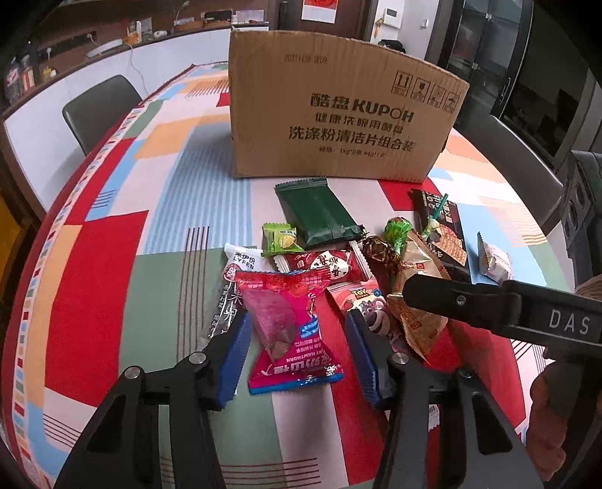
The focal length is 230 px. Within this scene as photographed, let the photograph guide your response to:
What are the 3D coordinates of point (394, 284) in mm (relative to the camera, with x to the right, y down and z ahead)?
(67, 20, 151)

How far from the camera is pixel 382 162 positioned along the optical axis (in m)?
0.222

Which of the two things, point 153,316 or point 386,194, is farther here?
point 386,194

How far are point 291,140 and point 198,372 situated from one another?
19.2 cm

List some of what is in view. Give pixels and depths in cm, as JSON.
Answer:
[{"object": "dark green packet", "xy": [320, 211], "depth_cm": 19.2}, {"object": "pink-red hawthorn packet", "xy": [290, 331], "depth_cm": 11.8}, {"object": "Toy Story packet", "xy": [369, 301], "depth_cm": 14.6}, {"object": "cardboard box", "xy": [339, 109], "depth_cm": 16.8}]

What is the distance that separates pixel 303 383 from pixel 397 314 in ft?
0.231

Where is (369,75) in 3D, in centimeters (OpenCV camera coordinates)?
(5.8, -14.7, 13.9)

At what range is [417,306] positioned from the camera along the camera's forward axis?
10.9 cm

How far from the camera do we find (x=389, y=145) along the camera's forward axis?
20.2 centimetres

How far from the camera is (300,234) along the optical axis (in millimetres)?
177

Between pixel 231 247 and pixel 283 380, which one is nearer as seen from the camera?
pixel 283 380

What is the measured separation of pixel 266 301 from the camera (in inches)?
4.87

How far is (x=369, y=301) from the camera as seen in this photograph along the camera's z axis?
0.146 meters

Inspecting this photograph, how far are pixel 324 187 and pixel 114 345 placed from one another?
0.753 ft

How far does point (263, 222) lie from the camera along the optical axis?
0.194 metres

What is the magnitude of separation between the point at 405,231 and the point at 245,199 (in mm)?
145

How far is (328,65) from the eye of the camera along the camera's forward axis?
0.434 ft

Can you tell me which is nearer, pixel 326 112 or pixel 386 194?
pixel 326 112
